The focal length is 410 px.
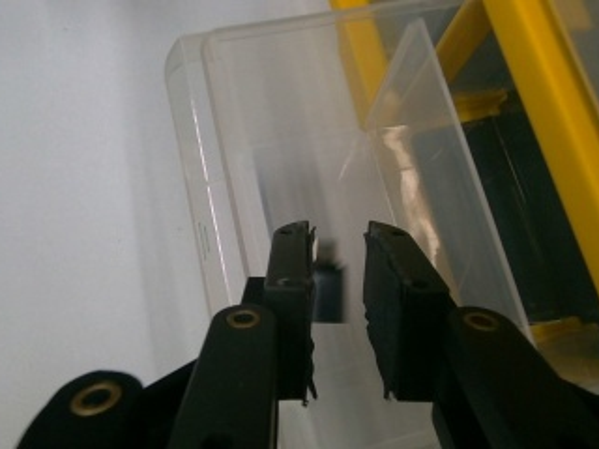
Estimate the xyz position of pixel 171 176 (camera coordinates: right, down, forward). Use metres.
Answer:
(-0.067, -0.025, 0.211)

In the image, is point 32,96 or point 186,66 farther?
point 32,96

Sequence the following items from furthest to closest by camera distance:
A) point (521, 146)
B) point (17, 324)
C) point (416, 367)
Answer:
point (521, 146)
point (17, 324)
point (416, 367)

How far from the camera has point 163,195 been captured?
20.9 cm

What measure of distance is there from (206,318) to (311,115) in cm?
10.8

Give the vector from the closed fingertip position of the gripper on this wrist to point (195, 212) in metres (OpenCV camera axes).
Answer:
(-0.036, -0.010, -0.005)

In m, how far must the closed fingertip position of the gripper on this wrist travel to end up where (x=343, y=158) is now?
0.12

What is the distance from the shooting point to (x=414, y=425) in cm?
19.1

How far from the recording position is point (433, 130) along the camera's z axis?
13.6 cm

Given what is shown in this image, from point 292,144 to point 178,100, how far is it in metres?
0.11

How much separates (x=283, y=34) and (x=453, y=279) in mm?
100

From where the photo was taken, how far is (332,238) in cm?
21.0

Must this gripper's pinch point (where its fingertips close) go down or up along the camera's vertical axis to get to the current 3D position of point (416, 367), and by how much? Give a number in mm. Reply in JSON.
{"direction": "down", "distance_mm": 20}

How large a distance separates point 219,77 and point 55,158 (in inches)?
5.35

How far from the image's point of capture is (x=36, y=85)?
0.714 feet

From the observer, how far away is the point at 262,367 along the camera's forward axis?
2.28 inches

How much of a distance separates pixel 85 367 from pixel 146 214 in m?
0.08

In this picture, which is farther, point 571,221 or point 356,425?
point 356,425

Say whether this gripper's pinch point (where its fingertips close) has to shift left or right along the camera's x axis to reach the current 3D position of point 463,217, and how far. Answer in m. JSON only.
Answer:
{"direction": "right", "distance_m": 0.043}

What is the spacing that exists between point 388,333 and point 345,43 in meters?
0.10

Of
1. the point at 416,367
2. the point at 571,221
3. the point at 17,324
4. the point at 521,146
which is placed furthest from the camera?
the point at 521,146

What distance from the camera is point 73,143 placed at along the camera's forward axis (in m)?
0.21

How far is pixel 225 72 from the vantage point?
134mm

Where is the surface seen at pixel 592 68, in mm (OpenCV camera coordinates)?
(72, -39, 100)

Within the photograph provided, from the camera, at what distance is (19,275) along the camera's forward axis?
0.633ft

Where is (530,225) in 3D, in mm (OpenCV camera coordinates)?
(117, 0, 205)
